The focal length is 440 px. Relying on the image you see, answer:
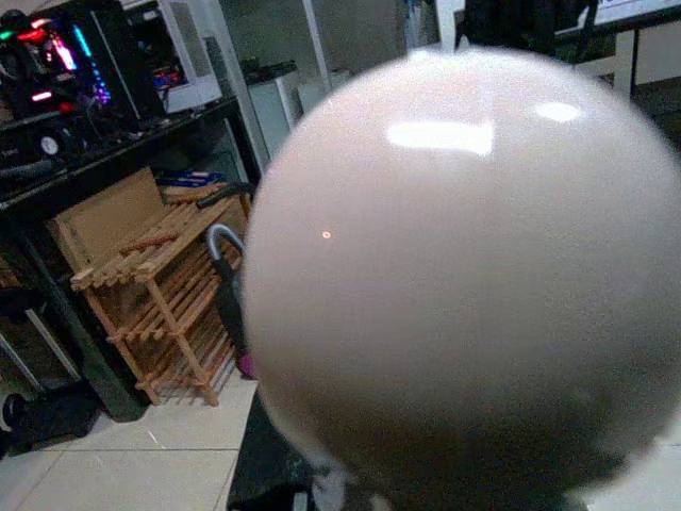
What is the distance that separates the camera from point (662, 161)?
0.242 ft

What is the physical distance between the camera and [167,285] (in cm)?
122.5

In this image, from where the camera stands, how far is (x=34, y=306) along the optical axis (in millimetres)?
1119

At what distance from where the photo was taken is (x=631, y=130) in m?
0.071

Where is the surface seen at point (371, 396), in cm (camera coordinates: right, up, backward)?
(0.5, -2.4, -7.2)

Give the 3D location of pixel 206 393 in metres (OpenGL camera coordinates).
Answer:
(-0.350, -0.358, -1.127)

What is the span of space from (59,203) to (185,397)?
59.3cm

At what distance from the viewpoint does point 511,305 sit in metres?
0.060

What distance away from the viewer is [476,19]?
1.044 metres

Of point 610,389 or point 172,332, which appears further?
point 172,332

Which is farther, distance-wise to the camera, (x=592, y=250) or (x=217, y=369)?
(x=217, y=369)

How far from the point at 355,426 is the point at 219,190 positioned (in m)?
1.287

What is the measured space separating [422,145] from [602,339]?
40 mm

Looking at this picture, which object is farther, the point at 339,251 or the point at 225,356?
the point at 225,356

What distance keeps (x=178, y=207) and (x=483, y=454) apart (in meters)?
1.401

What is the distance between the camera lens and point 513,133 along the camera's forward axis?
0.069 meters

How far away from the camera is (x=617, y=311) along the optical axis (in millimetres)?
65

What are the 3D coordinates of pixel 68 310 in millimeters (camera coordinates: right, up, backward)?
(-657, -133, -1043)

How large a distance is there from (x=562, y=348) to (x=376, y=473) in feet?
0.127

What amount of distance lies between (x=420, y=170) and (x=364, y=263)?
0.051ft

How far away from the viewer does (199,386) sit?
112.8 cm
